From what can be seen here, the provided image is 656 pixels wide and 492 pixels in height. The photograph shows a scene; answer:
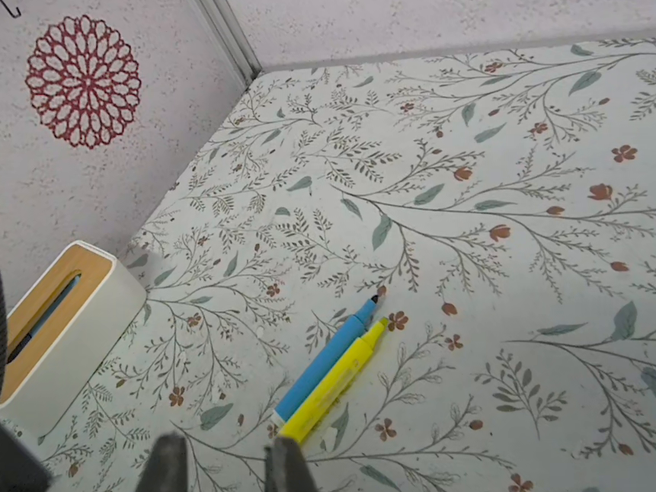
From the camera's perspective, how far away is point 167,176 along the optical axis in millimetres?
771

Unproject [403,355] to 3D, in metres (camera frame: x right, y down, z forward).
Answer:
(0.051, 0.073, 0.409)

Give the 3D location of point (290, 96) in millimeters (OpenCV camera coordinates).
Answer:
(-55, -201, 710)

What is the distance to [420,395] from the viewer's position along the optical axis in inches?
15.24

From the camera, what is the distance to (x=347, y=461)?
0.379 metres

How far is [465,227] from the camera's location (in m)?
0.456

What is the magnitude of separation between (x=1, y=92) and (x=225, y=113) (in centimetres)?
37.0

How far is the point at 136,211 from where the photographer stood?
0.737 meters

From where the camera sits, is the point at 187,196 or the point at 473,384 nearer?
the point at 473,384

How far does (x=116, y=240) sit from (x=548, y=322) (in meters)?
0.569

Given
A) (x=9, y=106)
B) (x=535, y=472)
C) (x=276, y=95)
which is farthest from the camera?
(x=276, y=95)

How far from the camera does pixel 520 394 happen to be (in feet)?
1.196

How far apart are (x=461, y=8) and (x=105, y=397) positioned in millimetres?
563

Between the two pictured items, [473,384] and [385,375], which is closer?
[473,384]

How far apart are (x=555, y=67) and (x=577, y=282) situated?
23.5 centimetres

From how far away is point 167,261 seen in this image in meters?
0.595

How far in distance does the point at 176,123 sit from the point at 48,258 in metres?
0.272

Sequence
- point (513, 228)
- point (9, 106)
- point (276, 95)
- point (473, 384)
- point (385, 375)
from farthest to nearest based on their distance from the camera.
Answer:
point (276, 95) > point (9, 106) > point (513, 228) > point (385, 375) > point (473, 384)

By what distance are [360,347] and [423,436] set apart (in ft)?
0.232

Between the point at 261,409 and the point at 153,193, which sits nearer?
the point at 261,409

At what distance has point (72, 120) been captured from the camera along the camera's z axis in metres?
0.630

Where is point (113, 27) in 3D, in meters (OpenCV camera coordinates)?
(-0.303, -0.291, 0.653)

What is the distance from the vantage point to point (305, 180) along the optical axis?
0.579m
